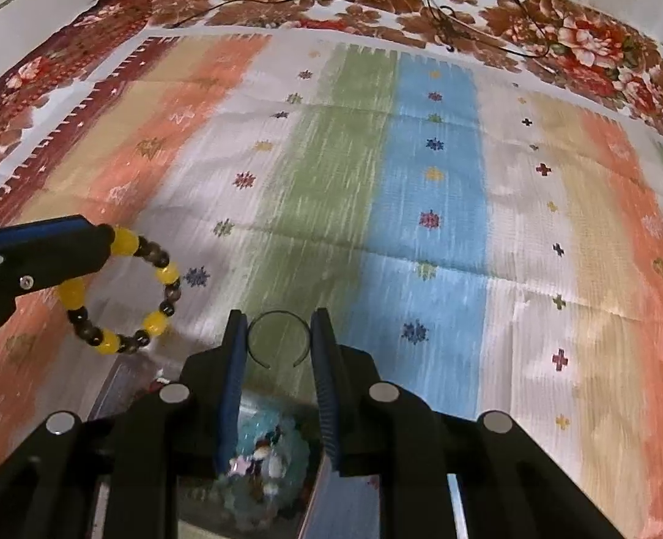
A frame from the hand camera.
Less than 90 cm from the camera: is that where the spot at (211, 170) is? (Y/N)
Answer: Y
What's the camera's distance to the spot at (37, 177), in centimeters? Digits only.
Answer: 37.2
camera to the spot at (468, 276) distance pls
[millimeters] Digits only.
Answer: 325
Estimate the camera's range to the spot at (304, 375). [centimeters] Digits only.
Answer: 27.8
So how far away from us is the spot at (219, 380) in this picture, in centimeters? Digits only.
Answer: 8.6
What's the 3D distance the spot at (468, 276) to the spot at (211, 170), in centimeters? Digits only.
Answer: 28.3
